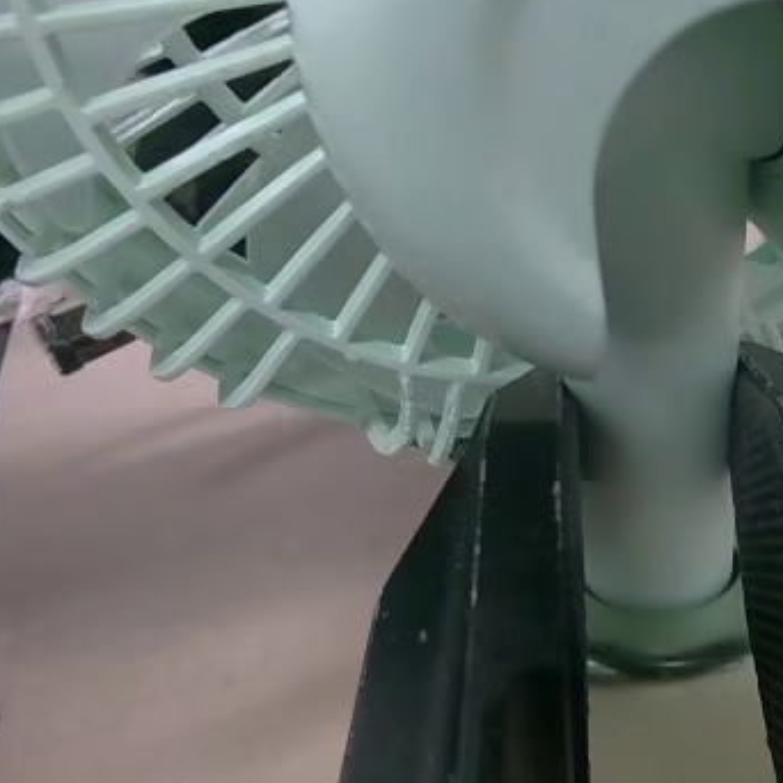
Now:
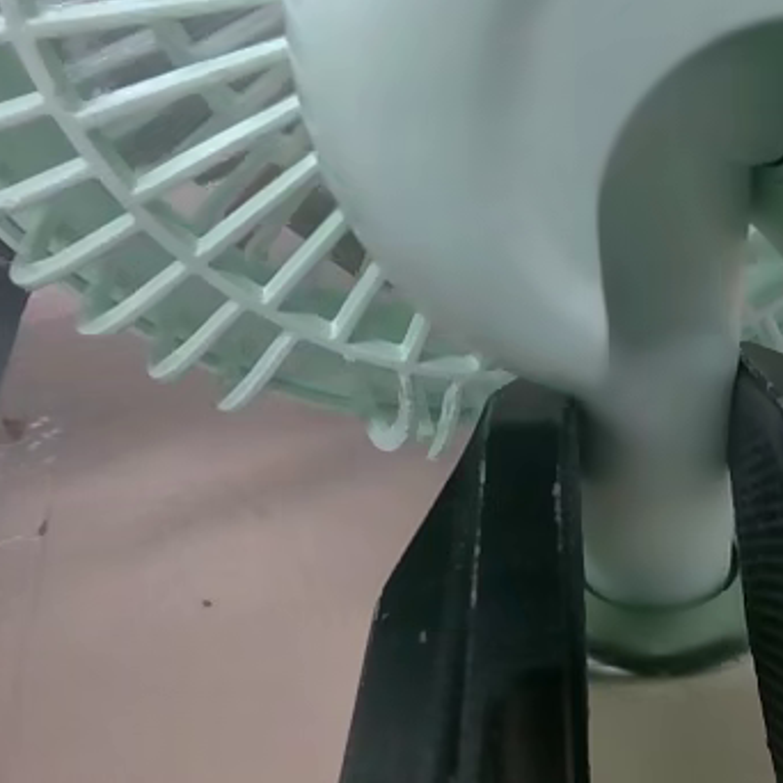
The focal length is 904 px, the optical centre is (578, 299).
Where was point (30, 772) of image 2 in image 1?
out of view
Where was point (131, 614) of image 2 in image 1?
out of view
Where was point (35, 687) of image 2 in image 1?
out of view
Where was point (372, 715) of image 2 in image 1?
on the gripper
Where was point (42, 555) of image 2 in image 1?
out of view
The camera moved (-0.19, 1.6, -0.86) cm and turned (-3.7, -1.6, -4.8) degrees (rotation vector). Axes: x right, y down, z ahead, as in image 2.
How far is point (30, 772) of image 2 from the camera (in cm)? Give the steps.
In image 1: out of view, so can't triangulate
Estimated depth ≈ 19.1 cm
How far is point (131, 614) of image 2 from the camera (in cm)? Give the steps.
In image 1: out of view, so can't triangulate
Estimated depth ≈ 22.0 cm
